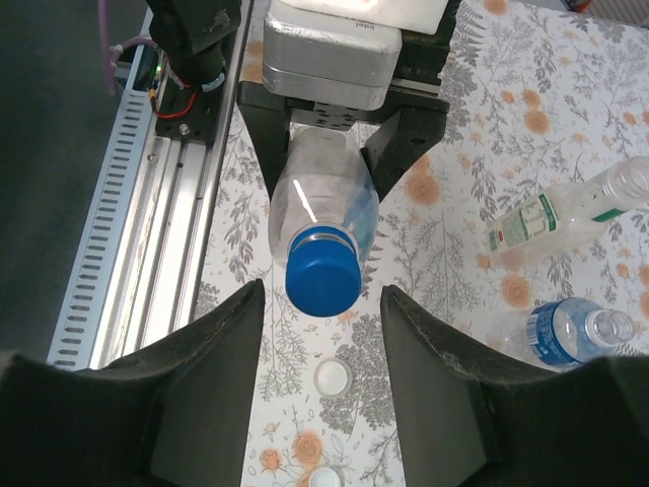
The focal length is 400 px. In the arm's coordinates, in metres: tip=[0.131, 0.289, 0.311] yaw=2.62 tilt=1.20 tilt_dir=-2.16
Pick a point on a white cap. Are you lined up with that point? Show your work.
White cap: pixel (332, 377)
Going straight down, the gripper lands at: (319, 295)
Error right in the picture: about 0.059 m
Error up in the picture: about -0.031 m
Picture right, in the arm's axes = (cos(yaw), sin(yaw)) = (cos(2.62), sin(2.62)) = (-0.867, 0.498)
Picture up, in the arm's axes = (-sin(yaw), cos(yaw)) = (-0.498, -0.867)
Move = error right * picture right + error up * picture up = 0.059 * (-0.867, 0.498) + (-0.031) * (-0.498, -0.867) = (-0.036, 0.056) m
Target = tip + move = (0.131, 0.289) + (-0.036, 0.056) = (0.095, 0.345) m
Length of the move = sqrt((-0.036)^2 + 0.056^2) = 0.067 m
Lined up (within 0.02 m)? 0.067 >= 0.02, so no
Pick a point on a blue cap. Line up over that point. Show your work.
Blue cap: pixel (322, 269)
Going straight down, the gripper lands at: (319, 295)
Error right in the picture: about 0.000 m
Error up in the picture: about 0.008 m
Picture right, in the arm's axes = (cos(yaw), sin(yaw)) = (cos(2.62), sin(2.62)) = (-0.867, 0.498)
Picture up, in the arm's axes = (-sin(yaw), cos(yaw)) = (-0.498, -0.867)
Move = error right * picture right + error up * picture up = 0.000 * (-0.867, 0.498) + 0.008 * (-0.498, -0.867) = (-0.004, -0.007) m
Target = tip + move = (0.131, 0.289) + (-0.004, -0.007) = (0.127, 0.282) m
Length of the move = sqrt((-0.004)^2 + (-0.007)^2) = 0.008 m
Lined up already (within 0.02 m)? 0.008 < 0.02, so yes
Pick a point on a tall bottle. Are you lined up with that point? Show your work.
Tall bottle: pixel (566, 217)
Going straight down, the gripper lands at: (319, 295)
Error right in the picture: about 0.263 m
Error up in the picture: about 0.115 m
Picture right, in the arm's axes = (cos(yaw), sin(yaw)) = (cos(2.62), sin(2.62)) = (-0.867, 0.498)
Picture up, in the arm's axes = (-sin(yaw), cos(yaw)) = (-0.498, -0.867)
Move = error right * picture right + error up * picture up = 0.263 * (-0.867, 0.498) + 0.115 * (-0.498, -0.867) = (-0.285, 0.031) m
Target = tip + move = (0.131, 0.289) + (-0.285, 0.031) = (-0.154, 0.320) m
Length of the move = sqrt((-0.285)^2 + 0.031^2) = 0.287 m
Lined up (within 0.02 m)? 0.287 >= 0.02, so no
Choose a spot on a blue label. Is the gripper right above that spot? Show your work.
Blue label: pixel (542, 335)
Going straight down, the gripper lands at: (319, 295)
Error right in the picture: about 0.245 m
Error up in the picture: about 0.008 m (as if seen from straight overhead; perspective puts the point's pixel below the landing spot)
Picture right, in the arm's axes = (cos(yaw), sin(yaw)) = (cos(2.62), sin(2.62)) = (-0.867, 0.498)
Picture up, in the arm's axes = (-sin(yaw), cos(yaw)) = (-0.498, -0.867)
Move = error right * picture right + error up * picture up = 0.245 * (-0.867, 0.498) + 0.008 * (-0.498, -0.867) = (-0.216, 0.115) m
Target = tip + move = (0.131, 0.289) + (-0.216, 0.115) = (-0.085, 0.404) m
Length of the move = sqrt((-0.216)^2 + 0.115^2) = 0.245 m
Lined up (within 0.02 m)? 0.245 >= 0.02, so no
